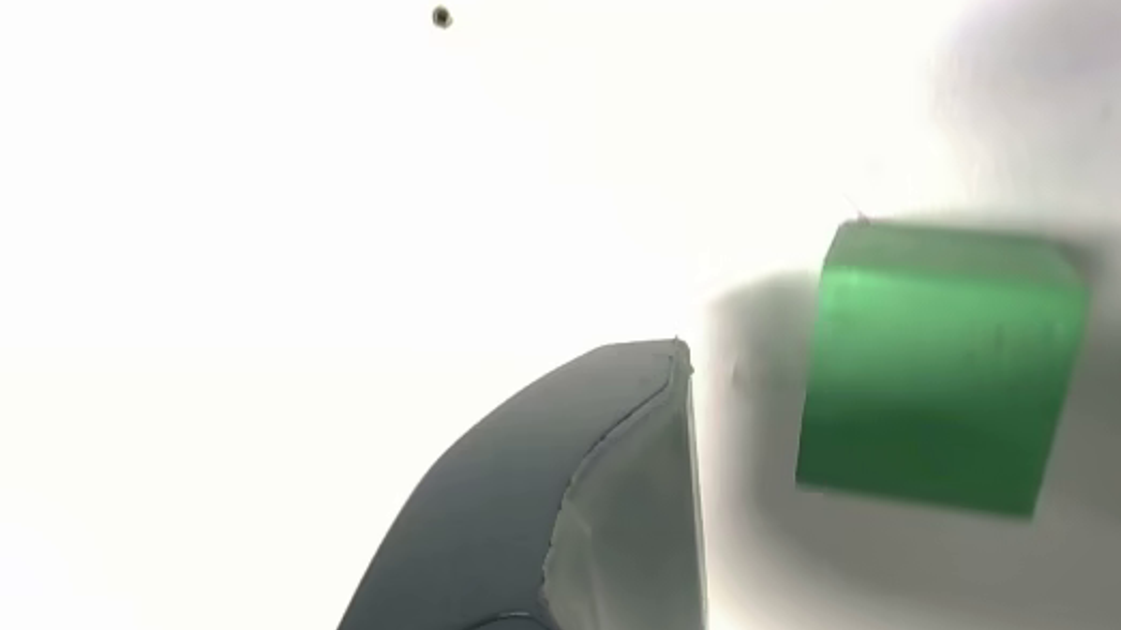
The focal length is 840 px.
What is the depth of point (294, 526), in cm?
23.5
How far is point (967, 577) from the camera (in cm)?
18.8
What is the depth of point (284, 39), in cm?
17.8
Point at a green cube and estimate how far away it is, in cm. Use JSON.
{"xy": [950, 333], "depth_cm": 13.0}
